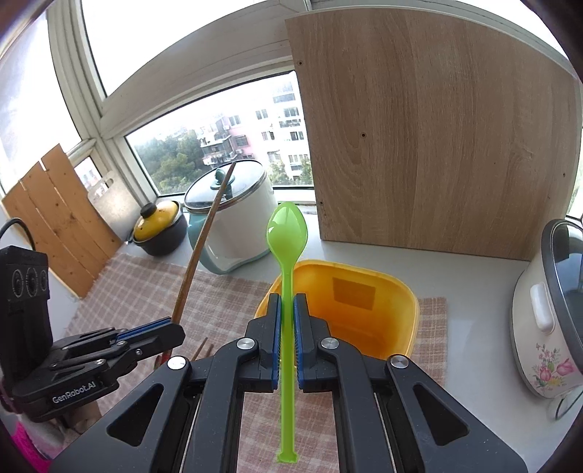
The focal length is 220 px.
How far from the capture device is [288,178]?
545mm

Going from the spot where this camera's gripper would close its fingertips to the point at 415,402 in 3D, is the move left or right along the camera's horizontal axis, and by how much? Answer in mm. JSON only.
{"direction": "right", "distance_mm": 37}

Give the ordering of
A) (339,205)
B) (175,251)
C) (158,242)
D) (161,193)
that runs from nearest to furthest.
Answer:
(339,205)
(158,242)
(175,251)
(161,193)

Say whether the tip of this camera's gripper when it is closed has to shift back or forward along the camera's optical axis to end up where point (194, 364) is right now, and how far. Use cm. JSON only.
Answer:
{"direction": "back", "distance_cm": 6.0}

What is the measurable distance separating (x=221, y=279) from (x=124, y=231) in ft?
1.685

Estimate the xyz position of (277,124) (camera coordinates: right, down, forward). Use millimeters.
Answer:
(-23, -259, 445)

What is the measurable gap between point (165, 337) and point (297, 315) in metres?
0.104

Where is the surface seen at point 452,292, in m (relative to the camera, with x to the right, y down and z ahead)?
(0.276, 0.084, 0.295)

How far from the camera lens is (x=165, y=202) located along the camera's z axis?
1.799ft

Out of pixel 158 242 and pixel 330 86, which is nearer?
pixel 330 86

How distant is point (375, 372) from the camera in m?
0.065

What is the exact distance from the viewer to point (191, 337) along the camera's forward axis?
1.153 ft

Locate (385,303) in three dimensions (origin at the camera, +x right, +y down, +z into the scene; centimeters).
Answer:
(10.7, 6.7, 22.2)

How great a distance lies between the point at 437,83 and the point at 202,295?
0.538 m

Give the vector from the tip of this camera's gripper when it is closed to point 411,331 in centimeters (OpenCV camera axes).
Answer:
(10.2, 3.8, 2.7)

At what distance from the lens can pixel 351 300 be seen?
252 mm

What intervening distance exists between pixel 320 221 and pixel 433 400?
0.386 m

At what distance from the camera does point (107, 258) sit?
594 millimetres

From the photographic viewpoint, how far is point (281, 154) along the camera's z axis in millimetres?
501

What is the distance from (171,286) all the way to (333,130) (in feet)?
1.475

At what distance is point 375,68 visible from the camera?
0.720 ft

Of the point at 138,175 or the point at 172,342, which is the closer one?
the point at 172,342

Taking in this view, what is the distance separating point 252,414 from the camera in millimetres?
243

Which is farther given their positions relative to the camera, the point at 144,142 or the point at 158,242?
the point at 144,142

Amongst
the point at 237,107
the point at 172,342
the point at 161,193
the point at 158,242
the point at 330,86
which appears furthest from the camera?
the point at 161,193

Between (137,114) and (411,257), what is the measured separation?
2.378ft

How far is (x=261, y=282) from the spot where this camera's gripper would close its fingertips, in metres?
0.282
